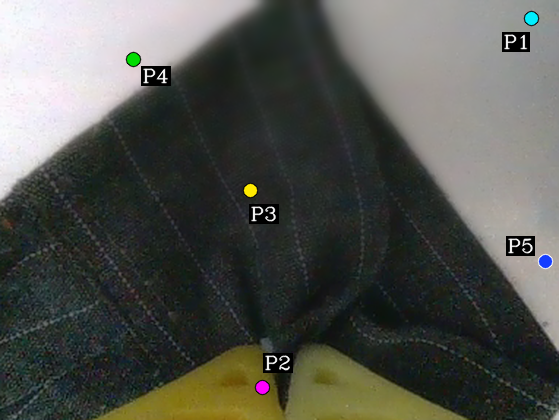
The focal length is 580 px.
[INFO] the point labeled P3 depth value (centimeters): 9.5
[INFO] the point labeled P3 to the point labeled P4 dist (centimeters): 3.0
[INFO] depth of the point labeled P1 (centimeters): 9.2
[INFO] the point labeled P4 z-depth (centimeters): 9.5
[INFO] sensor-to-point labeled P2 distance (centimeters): 7.9
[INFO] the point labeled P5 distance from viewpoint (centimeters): 9.7
